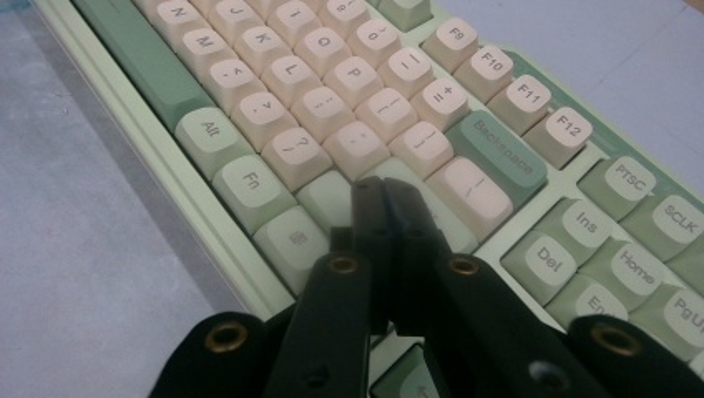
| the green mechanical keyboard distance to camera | 12.0cm |
